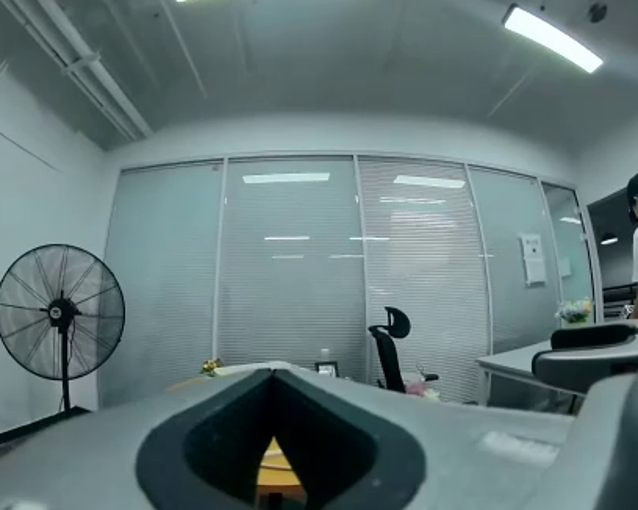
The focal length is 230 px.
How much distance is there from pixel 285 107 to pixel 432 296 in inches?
78.97

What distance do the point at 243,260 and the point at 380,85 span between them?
7.134ft

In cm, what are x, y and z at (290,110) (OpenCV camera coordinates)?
(-21.9, -131.2, 193.1)

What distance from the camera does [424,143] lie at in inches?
79.08

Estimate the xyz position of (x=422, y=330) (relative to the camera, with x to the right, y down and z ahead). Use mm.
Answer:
(764, 542, 1665)

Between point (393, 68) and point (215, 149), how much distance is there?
2102 millimetres

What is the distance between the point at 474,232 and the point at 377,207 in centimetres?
88.3

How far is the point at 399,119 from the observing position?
203.4cm

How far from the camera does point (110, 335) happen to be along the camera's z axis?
2.943 ft

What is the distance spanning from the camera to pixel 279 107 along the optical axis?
6.329 feet

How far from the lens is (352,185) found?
184.4 centimetres

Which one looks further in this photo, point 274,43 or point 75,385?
point 274,43

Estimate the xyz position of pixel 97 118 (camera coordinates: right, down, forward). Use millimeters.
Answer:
(-2097, -1389, 1480)

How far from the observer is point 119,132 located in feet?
5.629

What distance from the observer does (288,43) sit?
184.9cm

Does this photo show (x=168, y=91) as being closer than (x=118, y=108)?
No

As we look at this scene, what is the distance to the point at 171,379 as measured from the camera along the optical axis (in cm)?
136.6

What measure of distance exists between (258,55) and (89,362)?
9.619ft

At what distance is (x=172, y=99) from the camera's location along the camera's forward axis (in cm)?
185.4

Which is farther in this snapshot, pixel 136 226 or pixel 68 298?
pixel 136 226

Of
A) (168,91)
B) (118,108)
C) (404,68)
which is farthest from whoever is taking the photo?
(404,68)

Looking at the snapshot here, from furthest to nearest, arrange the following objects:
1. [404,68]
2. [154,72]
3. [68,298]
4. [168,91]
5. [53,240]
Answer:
[404,68] → [168,91] → [154,72] → [53,240] → [68,298]

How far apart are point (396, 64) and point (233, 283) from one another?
110.92 inches
